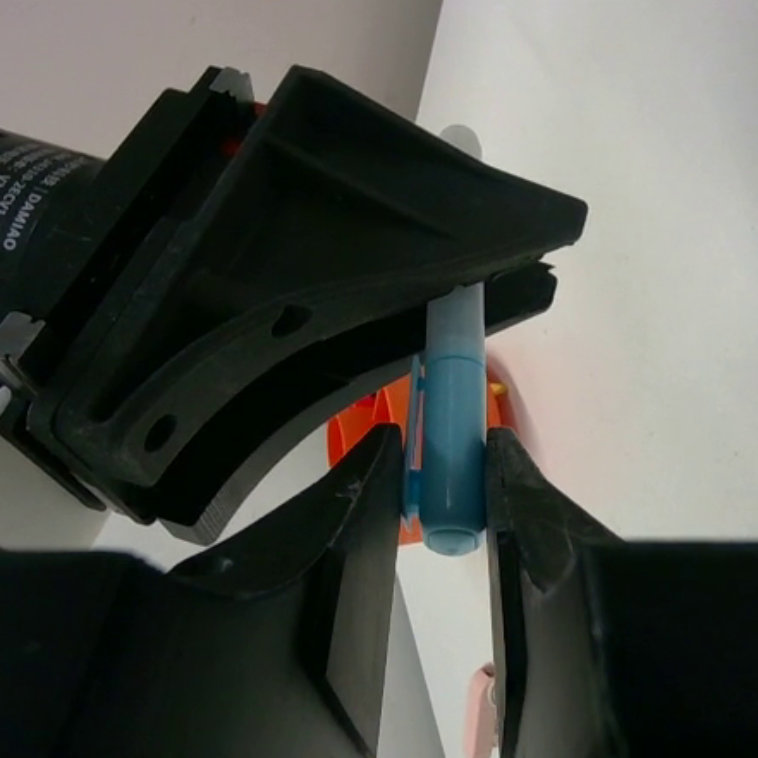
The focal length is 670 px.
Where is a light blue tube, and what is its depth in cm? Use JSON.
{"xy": [452, 409], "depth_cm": 15.0}
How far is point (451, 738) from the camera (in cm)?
64.2
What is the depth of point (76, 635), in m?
0.034
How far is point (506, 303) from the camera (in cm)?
18.7
